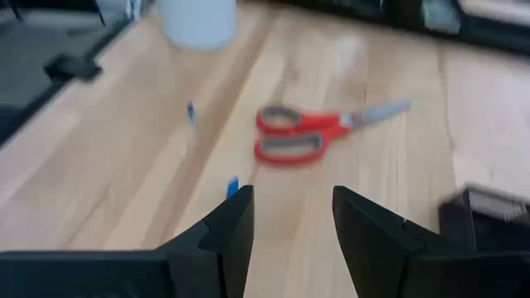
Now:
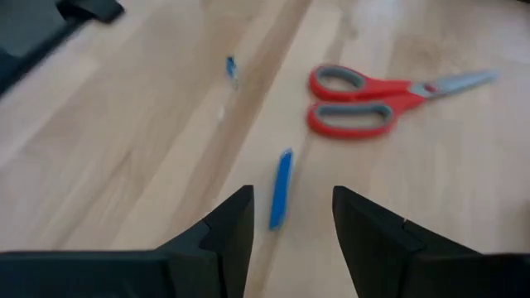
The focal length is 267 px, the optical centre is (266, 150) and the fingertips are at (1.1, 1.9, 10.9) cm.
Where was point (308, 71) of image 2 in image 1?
[256, 111]
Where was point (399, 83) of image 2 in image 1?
[330, 116]
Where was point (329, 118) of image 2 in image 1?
[272, 149]
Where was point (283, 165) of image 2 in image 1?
[233, 192]
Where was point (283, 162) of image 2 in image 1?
[233, 189]
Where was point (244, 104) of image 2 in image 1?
[203, 143]
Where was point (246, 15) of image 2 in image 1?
[206, 66]
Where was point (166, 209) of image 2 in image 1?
[138, 235]
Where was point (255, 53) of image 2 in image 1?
[212, 98]
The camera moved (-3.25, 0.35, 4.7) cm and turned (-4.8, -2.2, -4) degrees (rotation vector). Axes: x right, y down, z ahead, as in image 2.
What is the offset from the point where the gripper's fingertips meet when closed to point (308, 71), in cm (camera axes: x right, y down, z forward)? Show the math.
In image 1: (256, 111)
Lens distortion: small
Without the rotation = (256, 111) rotated by (4.8, 2.2, 4) degrees = (270, 88)
Parallax in x = 270 - 308 = -38 px
Pixels from centre = 270 - 266 = 4 px
Depth = (focal length × move right - pixels from centre × move ahead) / parallax = (267 × (-3.25) - 4 × 4.7) / (-38) = (-867.75 - 18.8) / (-38) = -886.55 / (-38) = 23.3 cm
Right of the camera = (x - centre x) × depth / focal length = (308 - 266) × 23.3 / 267 = 3.7 cm
Down from the camera = (y - centre y) × depth / focal length = (71 - 150) × 23.3 / 267 = -6.9 cm
Offset = (right, down, depth) - fingertips = (3.7, -6.9, 23.3) - (1.1, 1.9, 10.9) = (2.6, -8.8, 12.4) cm
Between the fingers? no
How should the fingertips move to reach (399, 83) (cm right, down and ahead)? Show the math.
In image 1: (330, 116)
Lens distortion: small
Without the rotation = (330, 116) rotated by (4.8, 2.2, 4) degrees = (345, 98)
Parallax in x = 345 - 399 = -54 px
Pixels from centre = 345 - 266 = 79 px
Depth = (focal length × move right - pixels from centre × move ahead) / parallax = (267 × (-3.25) - 79 × 4.7) / (-54) = (-867.75 - 371.3) / (-54) = -1239.05 / (-54) = 22.9 cm
Right of the camera = (x - centre x) × depth / focal length = (399 - 266) × 22.9 / 267 = 11.4 cm
Down from the camera = (y - centre y) × depth / focal length = (83 - 150) × 22.9 / 267 = -5.7 cm
Offset = (right, down, depth) - fingertips = (11.4, -5.7, 22.9) - (1.1, 1.9, 10.9) = (10.3, -7.6, 12.0) cm
Between the fingers? no
